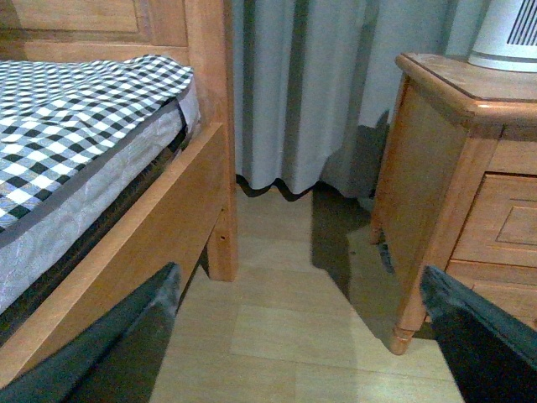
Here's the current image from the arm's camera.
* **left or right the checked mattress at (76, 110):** Left.
